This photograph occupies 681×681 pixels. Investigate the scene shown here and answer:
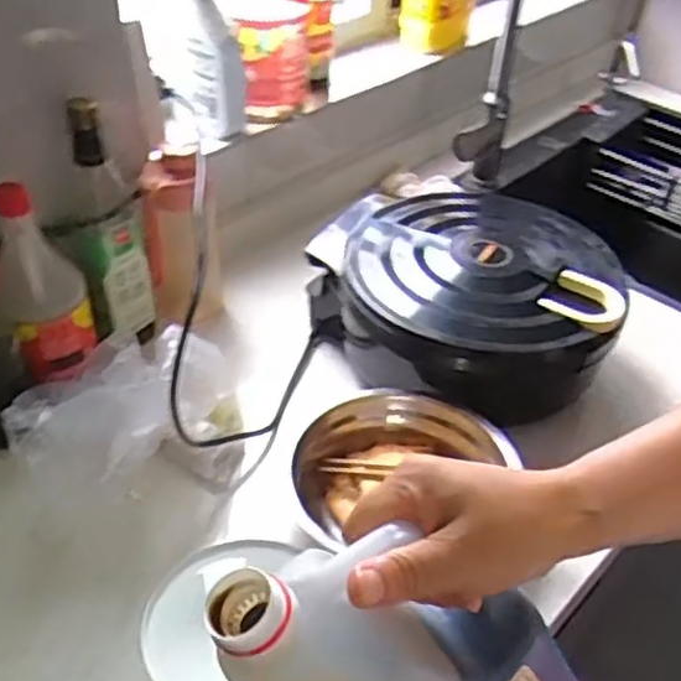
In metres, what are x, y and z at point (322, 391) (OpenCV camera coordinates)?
(-0.019, 0.061, 0.899)

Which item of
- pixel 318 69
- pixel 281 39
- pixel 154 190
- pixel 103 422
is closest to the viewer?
pixel 103 422

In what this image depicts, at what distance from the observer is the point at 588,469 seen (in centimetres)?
35.7

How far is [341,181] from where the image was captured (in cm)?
117.6

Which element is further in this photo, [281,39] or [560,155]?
[560,155]

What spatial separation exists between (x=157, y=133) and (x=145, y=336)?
22.3 centimetres

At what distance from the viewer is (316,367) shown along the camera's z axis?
36.39 inches

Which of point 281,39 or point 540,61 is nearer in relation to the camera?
point 281,39

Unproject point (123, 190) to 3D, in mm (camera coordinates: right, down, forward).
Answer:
(-223, -150, 853)

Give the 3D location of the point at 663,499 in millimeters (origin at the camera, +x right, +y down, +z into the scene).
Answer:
(148, 73, 349)

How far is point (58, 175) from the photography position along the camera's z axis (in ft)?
2.79

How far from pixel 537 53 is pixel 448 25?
0.906 ft

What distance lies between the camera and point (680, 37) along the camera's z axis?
141.6 cm

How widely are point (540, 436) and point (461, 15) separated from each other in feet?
2.23

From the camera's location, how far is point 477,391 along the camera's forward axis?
0.78 m

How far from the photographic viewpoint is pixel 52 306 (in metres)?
0.78

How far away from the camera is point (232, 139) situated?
3.333 feet

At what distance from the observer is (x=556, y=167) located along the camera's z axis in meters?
1.32

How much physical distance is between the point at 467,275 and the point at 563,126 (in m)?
0.69

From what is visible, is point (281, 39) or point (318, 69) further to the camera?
point (318, 69)

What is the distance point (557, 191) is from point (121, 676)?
104.6cm

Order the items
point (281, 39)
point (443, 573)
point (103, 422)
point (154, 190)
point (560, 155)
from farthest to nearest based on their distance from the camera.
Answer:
point (560, 155) > point (281, 39) > point (154, 190) > point (103, 422) > point (443, 573)

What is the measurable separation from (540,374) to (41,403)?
18.42 inches
